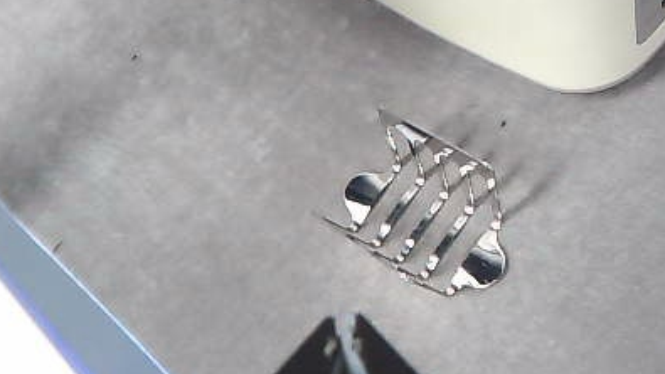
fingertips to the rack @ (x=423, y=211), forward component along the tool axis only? 12.8 inches
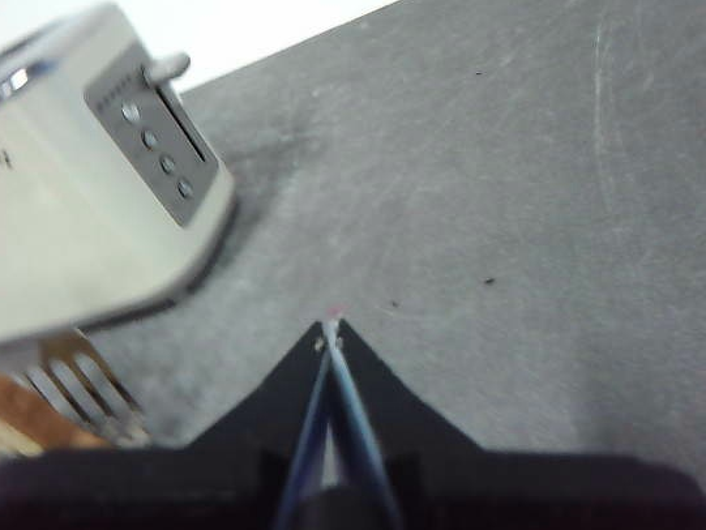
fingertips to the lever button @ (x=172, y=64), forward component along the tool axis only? 11.8 inches
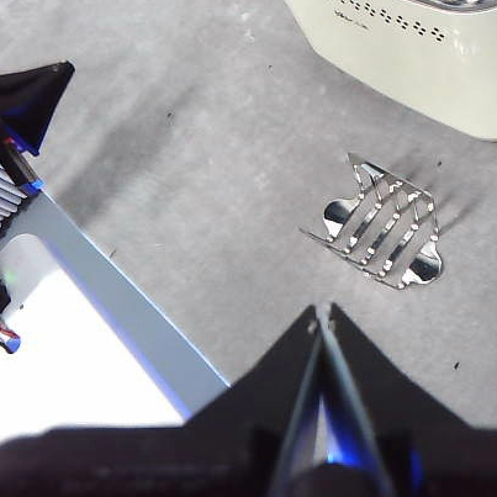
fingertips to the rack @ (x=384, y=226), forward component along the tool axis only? 12.8 inches
